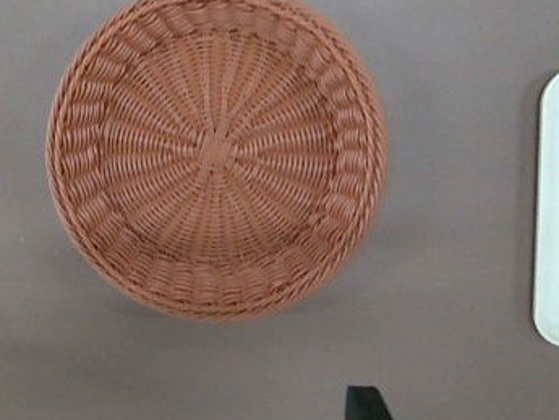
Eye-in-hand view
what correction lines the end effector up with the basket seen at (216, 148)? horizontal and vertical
Right 0.7 inches, then up 0.9 inches.

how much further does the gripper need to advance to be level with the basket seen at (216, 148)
16.9 inches.

